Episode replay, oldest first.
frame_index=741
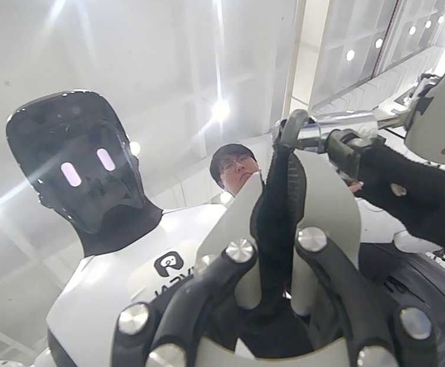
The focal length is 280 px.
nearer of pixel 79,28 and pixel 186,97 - pixel 79,28
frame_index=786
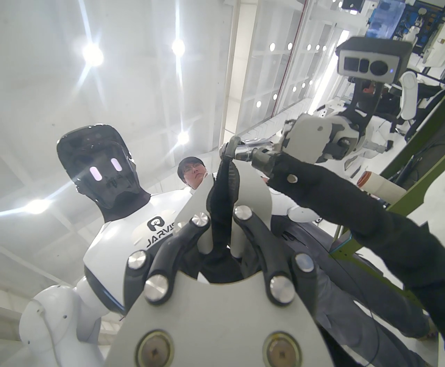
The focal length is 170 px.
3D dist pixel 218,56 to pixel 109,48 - 2.6m
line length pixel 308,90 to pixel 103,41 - 7.7m
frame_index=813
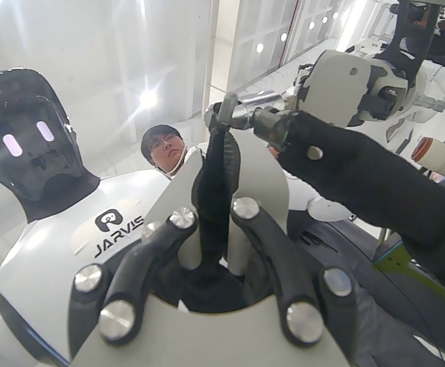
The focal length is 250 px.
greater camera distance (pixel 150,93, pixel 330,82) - pixel 150,93
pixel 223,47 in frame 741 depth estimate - 4.5m
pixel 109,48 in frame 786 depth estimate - 2.9m
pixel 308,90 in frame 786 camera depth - 7.4m
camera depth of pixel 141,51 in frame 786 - 3.2m
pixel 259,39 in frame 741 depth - 4.7m
